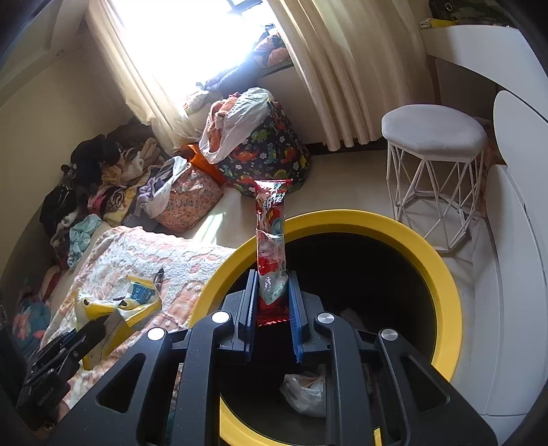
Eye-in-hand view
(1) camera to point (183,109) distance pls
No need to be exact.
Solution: 142 cm
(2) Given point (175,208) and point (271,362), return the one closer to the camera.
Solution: point (271,362)
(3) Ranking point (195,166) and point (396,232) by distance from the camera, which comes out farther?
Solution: point (195,166)
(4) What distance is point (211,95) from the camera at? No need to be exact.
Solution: 132 cm
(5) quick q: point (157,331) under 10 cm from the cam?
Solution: yes
